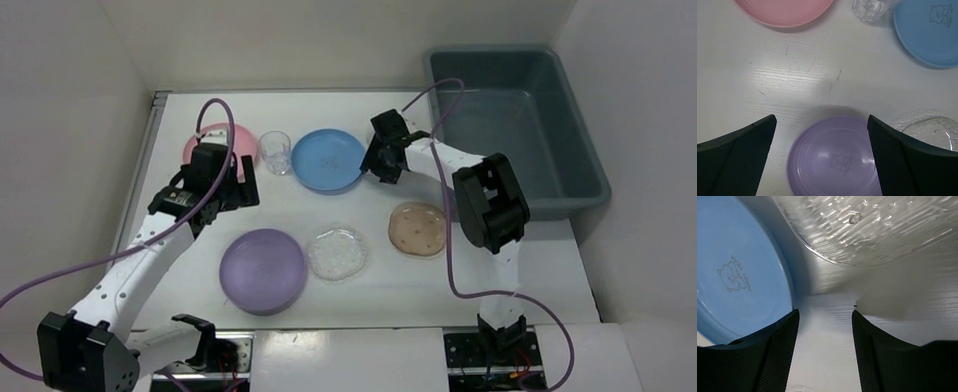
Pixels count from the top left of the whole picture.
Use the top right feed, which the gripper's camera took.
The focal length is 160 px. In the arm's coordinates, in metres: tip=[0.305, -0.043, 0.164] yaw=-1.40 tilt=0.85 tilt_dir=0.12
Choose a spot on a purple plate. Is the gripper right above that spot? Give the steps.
Purple plate: at (833, 159)
Spot straight below the gripper: (820, 105)
Offset right in the picture: about 0.027 m
Offset up in the picture: about -0.102 m
Picture right, in the arm's axes = (cos(yaw), sin(yaw)) = (cos(-1.40), sin(-1.40)) = (0.170, -0.985)
Picture up, in the arm's axes = (-sin(yaw), cos(yaw)) = (0.985, 0.170)
Move = offset right * picture right + offset up * picture up = 0.027 * (0.170, -0.985) + (-0.102) * (0.985, 0.170) = (-0.096, -0.044) m
New position = tip + move = (0.305, -0.043) + (-0.096, -0.044) = (0.209, -0.087) m
Distance to move = sqrt((-0.096)^2 + (-0.044)^2) = 0.106 m
Lined up (within 0.02 m)? 0.106 >= 0.02, so no
